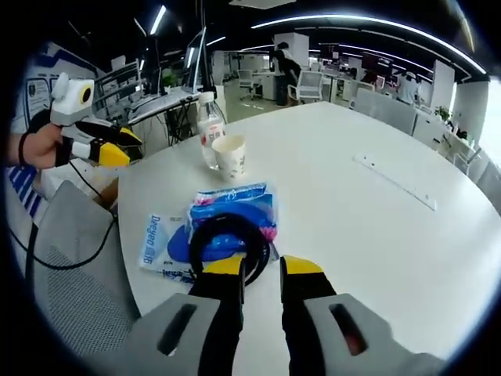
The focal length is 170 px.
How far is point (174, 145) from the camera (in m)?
0.509
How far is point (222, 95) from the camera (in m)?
1.835
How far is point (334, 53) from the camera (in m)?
2.261
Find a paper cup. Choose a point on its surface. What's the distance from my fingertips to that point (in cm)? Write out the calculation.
Where the fingertips would meet: pixel (272, 250), depth: about 12.8 cm
Paper cup: pixel (232, 154), depth: about 29.2 cm
Forward = object depth - fingertip depth = 29.2 - 12.8 = 16.4 cm
Right of the fingertips: about -5.9 cm
Down from the fingertips: about -10.7 cm
Total distance = sqrt(forward^2 + right^2 + down^2) = sqrt(16.4^2 + (-5.9)^2 + (-10.7)^2) = 20.5 cm
